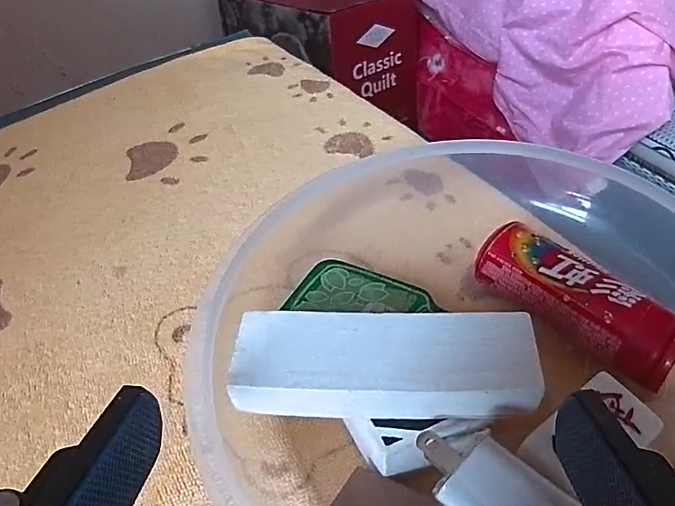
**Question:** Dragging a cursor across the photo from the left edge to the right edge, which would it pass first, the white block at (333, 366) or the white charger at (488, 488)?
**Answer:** the white block

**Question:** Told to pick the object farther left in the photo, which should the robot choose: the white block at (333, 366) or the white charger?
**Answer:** the white block

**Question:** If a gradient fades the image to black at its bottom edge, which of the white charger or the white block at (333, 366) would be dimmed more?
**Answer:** the white charger

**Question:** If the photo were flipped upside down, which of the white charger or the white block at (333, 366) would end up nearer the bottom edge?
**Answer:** the white block

